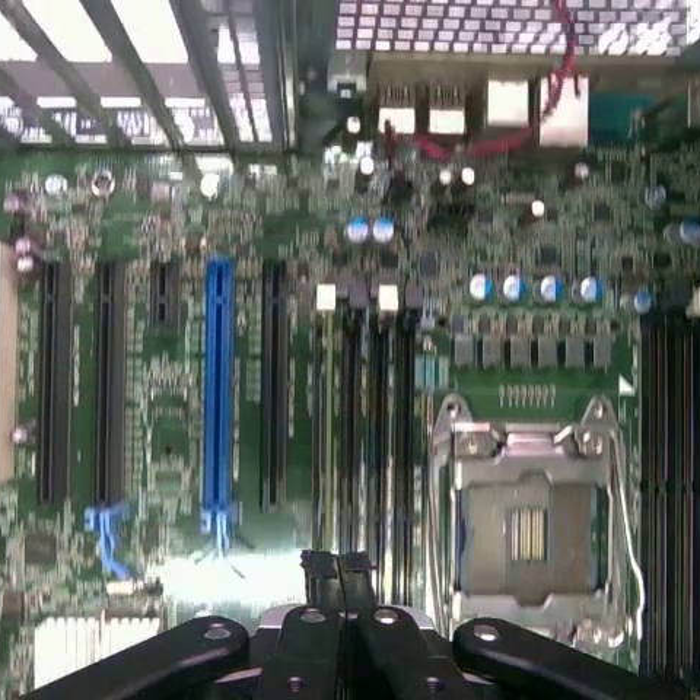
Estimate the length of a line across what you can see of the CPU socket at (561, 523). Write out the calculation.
Real span ≈ 7.1 cm
Edge pixels: (442, 526), (631, 522)
Span in the image = √((631 − 442)² + (526 − 522)²) = 189 px
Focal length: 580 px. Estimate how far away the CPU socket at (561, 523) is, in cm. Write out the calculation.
Depth = focal length × real span / span in the image = 580 × 7.1 / 189 = 21.8 cm
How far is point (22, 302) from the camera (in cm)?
21.6
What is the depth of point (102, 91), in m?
0.173
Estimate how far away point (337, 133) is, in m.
0.219
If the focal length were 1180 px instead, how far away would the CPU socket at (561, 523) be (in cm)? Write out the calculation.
Depth = focal length × real span / span in the image = 1180 × 7.1 / 189 = 44.3 cm
